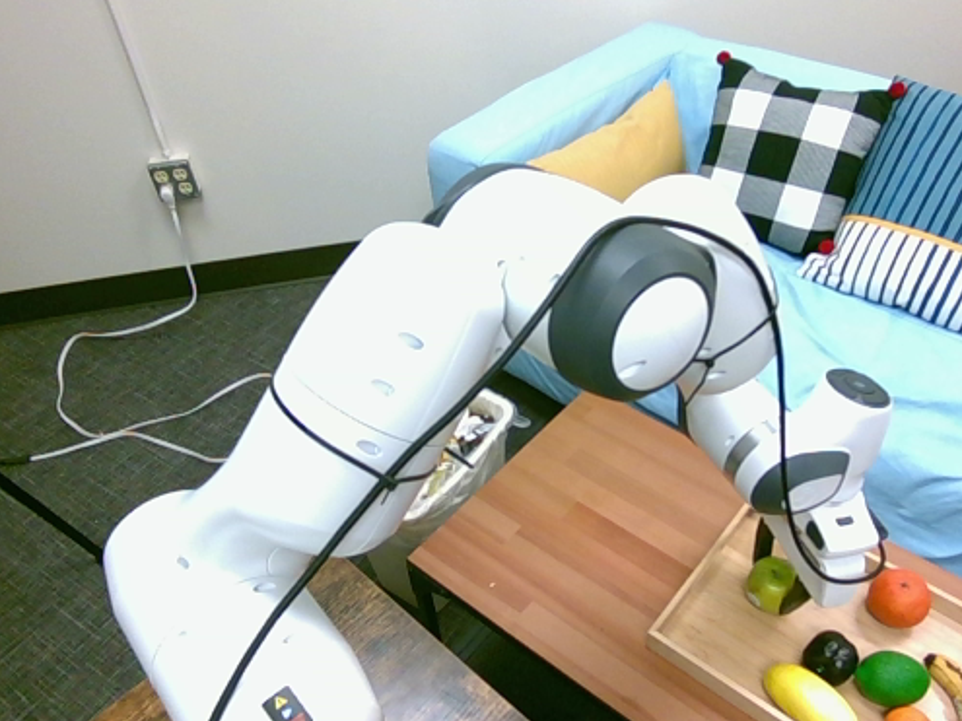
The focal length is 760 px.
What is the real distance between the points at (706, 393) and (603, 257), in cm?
23.5
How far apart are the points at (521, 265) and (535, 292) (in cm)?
2.1
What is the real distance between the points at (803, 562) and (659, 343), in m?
0.565
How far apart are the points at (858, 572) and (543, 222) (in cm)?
58.5
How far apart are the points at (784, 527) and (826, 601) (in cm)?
10.7
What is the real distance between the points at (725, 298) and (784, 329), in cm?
9.3
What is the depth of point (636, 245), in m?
0.416
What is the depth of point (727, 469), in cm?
78.3
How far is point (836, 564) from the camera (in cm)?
82.1
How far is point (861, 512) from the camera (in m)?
0.830
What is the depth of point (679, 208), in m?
0.503
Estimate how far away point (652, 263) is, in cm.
40.9
